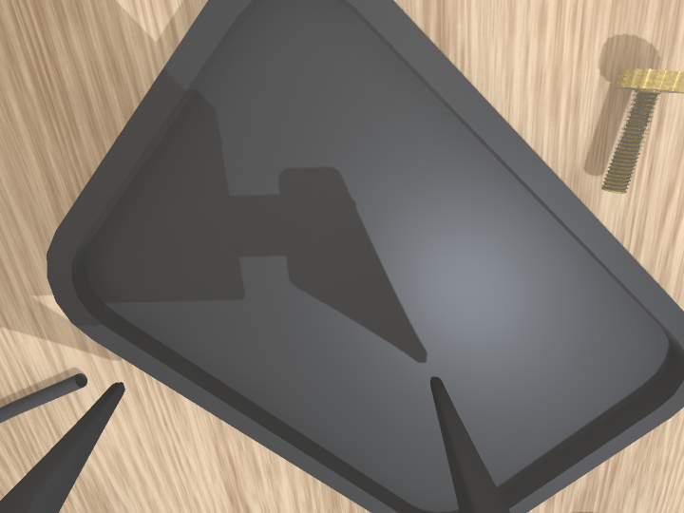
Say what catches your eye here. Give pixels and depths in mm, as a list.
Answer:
- tray [363, 263]: 121 mm
- bolt [638, 119]: 101 mm

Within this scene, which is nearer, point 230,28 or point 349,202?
point 230,28

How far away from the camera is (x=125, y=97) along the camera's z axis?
0.106m

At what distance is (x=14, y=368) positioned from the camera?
138mm

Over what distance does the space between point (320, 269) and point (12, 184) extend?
0.286 ft

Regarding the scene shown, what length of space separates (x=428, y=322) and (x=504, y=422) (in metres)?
0.049

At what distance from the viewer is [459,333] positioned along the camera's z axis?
13.0 cm

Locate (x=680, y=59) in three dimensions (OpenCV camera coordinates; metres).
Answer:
(0.084, -0.049, 0.104)

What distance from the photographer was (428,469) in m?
0.152

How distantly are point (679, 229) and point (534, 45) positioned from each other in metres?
0.069

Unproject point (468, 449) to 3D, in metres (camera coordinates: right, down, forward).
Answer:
(0.030, 0.046, 0.100)

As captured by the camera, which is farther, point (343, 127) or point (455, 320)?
point (455, 320)

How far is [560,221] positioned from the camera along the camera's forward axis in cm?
11.2

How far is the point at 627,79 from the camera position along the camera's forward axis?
98mm

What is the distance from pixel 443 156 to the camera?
0.359 ft

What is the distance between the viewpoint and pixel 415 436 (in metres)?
0.146

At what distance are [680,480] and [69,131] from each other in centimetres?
23.7
